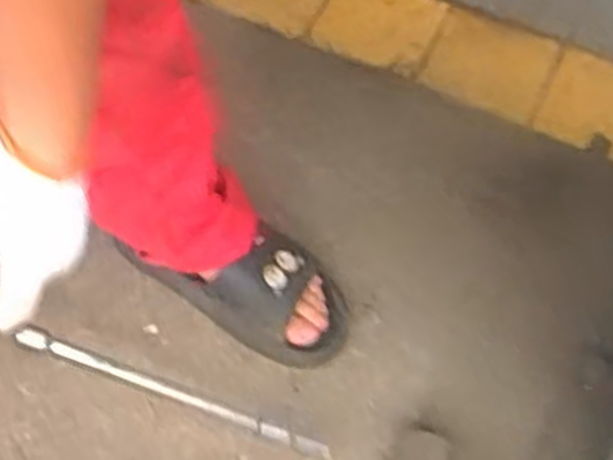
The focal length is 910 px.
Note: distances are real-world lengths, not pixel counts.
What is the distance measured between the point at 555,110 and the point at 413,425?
44.5cm

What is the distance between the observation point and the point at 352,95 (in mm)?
1134

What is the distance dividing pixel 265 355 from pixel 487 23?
21.34 inches

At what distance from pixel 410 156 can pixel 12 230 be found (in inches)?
24.45

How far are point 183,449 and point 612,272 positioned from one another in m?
0.501

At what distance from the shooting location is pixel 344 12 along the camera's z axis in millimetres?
1201

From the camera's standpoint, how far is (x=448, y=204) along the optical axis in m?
1.053

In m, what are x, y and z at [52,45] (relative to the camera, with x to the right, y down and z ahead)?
(-0.123, -0.088, 0.445)

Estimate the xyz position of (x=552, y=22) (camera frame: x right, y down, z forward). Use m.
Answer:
(0.310, -0.258, 1.183)

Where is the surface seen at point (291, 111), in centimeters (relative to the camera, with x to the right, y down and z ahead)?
(-1.9, -14.2, 112.9)

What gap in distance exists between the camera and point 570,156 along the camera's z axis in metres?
1.087

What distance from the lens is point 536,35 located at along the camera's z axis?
1.176 m

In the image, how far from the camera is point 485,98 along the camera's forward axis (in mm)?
1133

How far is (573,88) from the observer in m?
1.130

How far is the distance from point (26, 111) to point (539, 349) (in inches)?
25.31

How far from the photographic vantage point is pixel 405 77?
1.157 m

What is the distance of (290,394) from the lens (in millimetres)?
922
